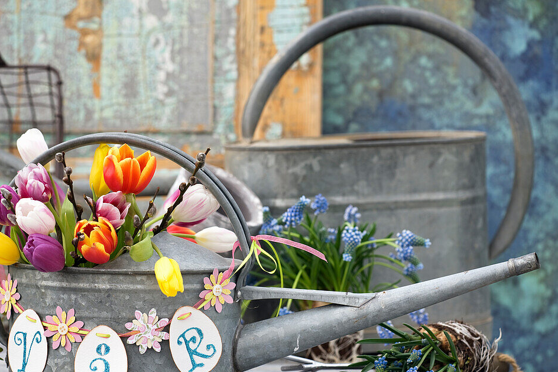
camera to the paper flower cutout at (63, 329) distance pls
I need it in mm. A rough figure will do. ~997 millimeters
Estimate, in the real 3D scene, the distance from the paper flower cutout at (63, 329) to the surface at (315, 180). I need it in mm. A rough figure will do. ~501 millimeters
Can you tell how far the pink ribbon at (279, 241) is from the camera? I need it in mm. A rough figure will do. ~1022 millimeters
